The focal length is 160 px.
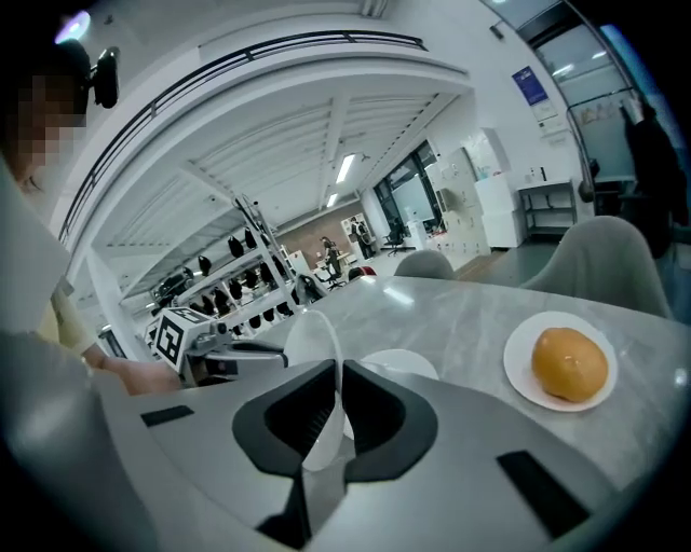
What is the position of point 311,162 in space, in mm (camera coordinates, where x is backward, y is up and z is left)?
(-2785, 2356, 567)

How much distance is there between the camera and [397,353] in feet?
0.832

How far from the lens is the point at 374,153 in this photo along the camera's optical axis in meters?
3.392

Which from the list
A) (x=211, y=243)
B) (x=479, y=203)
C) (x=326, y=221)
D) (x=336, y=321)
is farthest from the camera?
(x=326, y=221)

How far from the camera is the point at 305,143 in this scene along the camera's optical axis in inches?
84.38

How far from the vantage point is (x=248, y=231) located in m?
1.658

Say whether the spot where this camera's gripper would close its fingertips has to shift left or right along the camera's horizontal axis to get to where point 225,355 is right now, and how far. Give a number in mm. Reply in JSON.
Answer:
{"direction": "left", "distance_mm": 139}

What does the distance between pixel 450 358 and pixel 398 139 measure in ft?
14.952

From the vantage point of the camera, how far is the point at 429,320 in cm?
30.2

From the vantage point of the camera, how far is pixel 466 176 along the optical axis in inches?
73.10

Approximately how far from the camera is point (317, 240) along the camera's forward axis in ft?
16.048

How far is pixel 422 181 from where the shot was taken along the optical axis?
3.458 meters

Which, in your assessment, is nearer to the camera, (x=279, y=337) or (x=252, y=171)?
(x=279, y=337)

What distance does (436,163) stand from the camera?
87.40 inches

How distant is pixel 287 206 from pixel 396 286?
475.8 cm

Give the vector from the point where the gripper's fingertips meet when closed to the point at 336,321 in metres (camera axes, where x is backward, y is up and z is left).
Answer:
(-0.383, -0.072, 0.005)

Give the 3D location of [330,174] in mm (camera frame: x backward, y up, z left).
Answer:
(-3580, 2632, 227)

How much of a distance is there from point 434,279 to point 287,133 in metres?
2.614

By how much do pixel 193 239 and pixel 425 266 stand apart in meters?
1.782

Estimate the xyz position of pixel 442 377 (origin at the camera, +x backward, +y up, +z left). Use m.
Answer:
(-0.182, -0.132, -0.139)

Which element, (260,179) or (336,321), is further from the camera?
(260,179)

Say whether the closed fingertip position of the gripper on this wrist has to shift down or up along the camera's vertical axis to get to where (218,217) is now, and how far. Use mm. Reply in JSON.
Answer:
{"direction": "up", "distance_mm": 566}

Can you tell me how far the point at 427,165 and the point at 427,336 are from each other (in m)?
4.442

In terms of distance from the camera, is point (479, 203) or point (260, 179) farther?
point (260, 179)

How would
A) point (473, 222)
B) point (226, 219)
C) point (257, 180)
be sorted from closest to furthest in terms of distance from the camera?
1. point (226, 219)
2. point (473, 222)
3. point (257, 180)

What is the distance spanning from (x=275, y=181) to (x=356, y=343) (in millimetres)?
3569

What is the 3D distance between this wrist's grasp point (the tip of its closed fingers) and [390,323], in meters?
0.281
